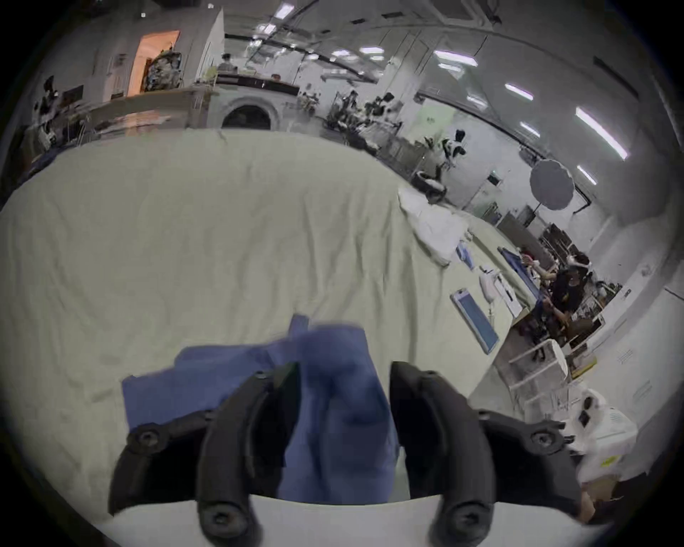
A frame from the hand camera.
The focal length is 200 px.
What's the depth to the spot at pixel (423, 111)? 152.0 in.
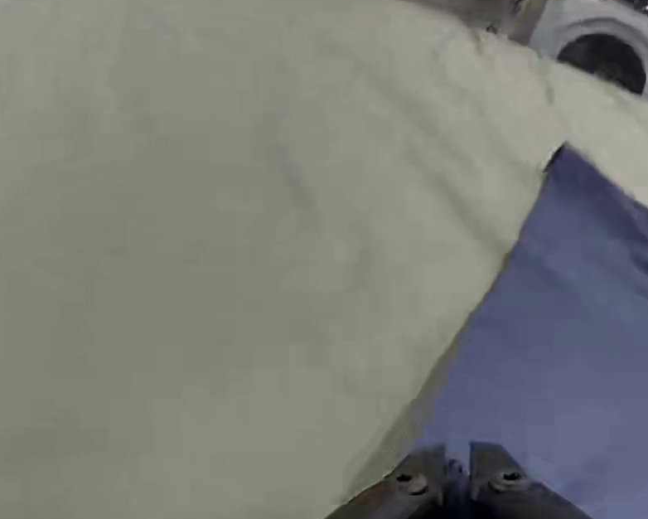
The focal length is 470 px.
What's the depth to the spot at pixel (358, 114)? 15.3 in.
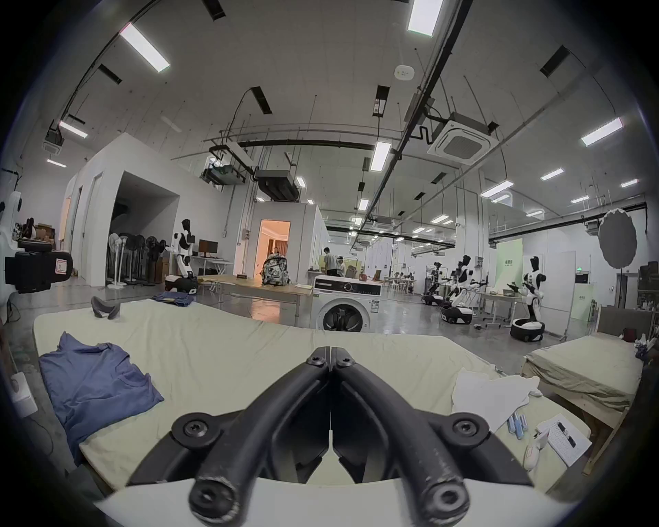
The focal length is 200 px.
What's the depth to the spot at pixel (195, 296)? 133.0 in.
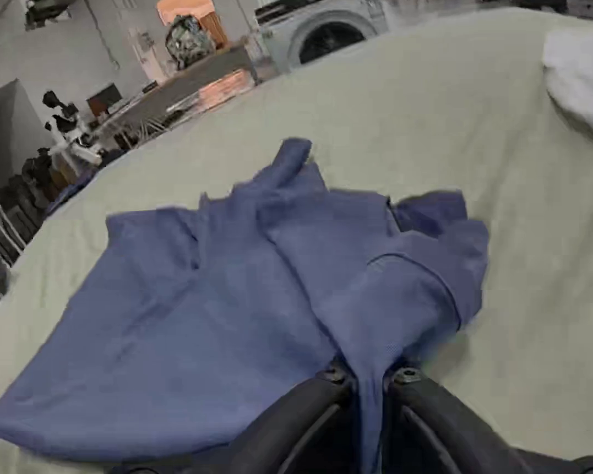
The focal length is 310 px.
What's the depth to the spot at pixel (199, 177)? 19.7 in.
